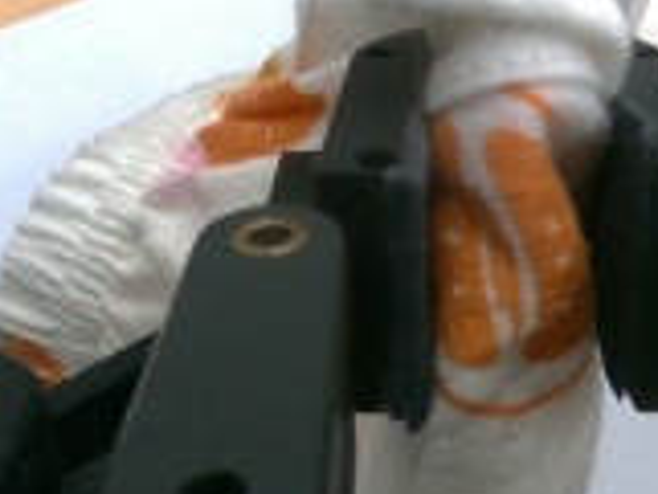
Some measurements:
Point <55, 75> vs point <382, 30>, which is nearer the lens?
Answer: point <382, 30>
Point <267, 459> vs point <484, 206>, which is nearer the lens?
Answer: point <267, 459>
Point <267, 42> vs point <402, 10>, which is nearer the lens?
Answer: point <402, 10>
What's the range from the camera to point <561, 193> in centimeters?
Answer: 9.2
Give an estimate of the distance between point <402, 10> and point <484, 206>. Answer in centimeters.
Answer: 2.4
